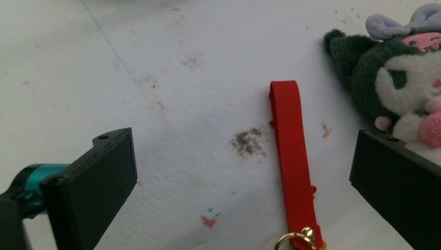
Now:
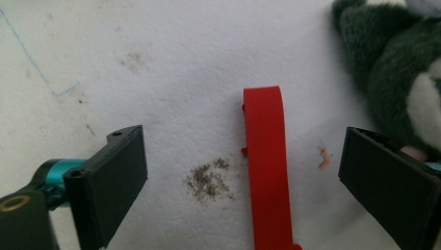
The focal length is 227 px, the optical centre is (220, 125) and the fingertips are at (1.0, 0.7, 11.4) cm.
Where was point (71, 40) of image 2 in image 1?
[147, 47]
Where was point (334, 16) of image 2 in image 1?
[325, 43]
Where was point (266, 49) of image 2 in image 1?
[282, 61]
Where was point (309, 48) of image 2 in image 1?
[310, 62]
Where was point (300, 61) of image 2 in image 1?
[305, 70]
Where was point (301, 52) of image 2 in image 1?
[305, 64]
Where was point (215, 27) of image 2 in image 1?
[247, 46]
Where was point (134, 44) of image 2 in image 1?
[192, 52]
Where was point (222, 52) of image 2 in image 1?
[252, 61]
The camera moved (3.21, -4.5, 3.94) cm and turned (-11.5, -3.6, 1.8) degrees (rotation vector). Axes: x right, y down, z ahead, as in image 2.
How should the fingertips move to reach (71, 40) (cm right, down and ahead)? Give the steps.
In image 1: (147, 47)
Lens distortion: small
Without the rotation = (147, 47) rotated by (11.5, 3.6, -1.8) degrees = (153, -4)
Shift in x = 153 - 71 = 82 px
Pixels from centre = 153 - 220 = -67 px
Depth = (focal length * move right - pixels from centre * move ahead) / shift = (227 * 3.21 - (-67) * 3.94) / 82 = (728.67 - (-263.98)) / 82 = 992.65 / 82 = 12.1 cm
Right of the camera ≈ -8.1 cm
Down from the camera ≈ -4.6 cm
From the fingertips = (right, down, depth) - fingertips = (-8.1, -4.6, 12.1) - (1.0, 0.7, 11.4) = (-9.1, -5.3, 0.7) cm
Between the fingers? no
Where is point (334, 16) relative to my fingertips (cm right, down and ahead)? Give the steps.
In image 1: (325, 43)
Lens distortion: small
Without the rotation = (325, 43) rotated by (11.5, 3.6, -1.8) degrees = (351, -22)
Shift in y = -22 - 16 = -38 px
Pixels from centre = -22 - 125 = -147 px
Depth = (focal length * move down - pixels from centre * move ahead) / shift = (227 * (-4.5) - (-147) * 3.94) / (-38) = (-1021.5 - (-579.18)) / (-38) = -442.32 / (-38) = 11.6 cm
Right of the camera = (x - centre x) * depth / focal length = (334 - 220) * 11.6 / 227 = 5.8 cm
Down from the camera = (y - centre y) * depth / focal length = (16 - 125) * 11.6 / 227 = -5.6 cm
From the fingertips = (right, down, depth) - fingertips = (5.8, -5.6, 11.6) - (1.0, 0.7, 11.4) = (4.8, -6.3, 0.2) cm
Between the fingers? no
